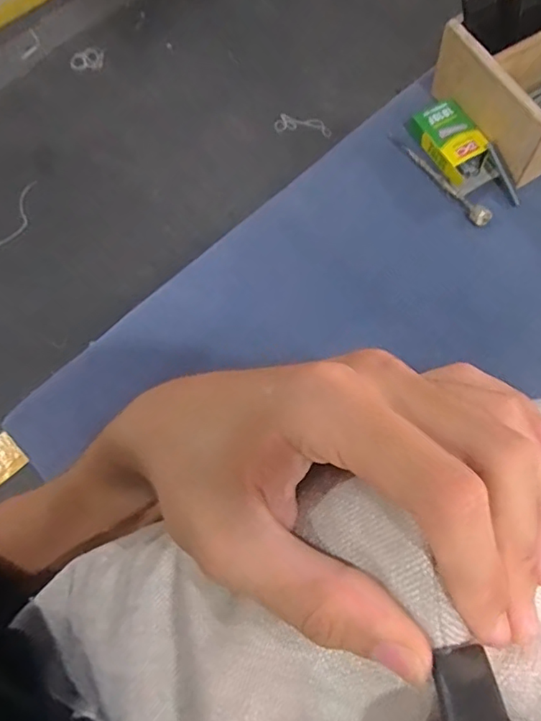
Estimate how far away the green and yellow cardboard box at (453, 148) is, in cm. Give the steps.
Opposite edges: (415, 113), (477, 187)
True size ~ 14.7 cm
Apparent size = sqrt((477 - 415)**2 + (187 - 113)**2) = 97 px
Focal length ~ 540 px
Depth = focal length * true size / apparent size = 540 * 14.7 / 97 = 81.8 cm
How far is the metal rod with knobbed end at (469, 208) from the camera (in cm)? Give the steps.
Opposite edges: (390, 139), (491, 219)
True size ~ 19.6 cm
Apparent size = sqrt((491 - 390)**2 + (219 - 139)**2) = 129 px
Depth = focal length * true size / apparent size = 540 * 19.6 / 129 = 82.0 cm
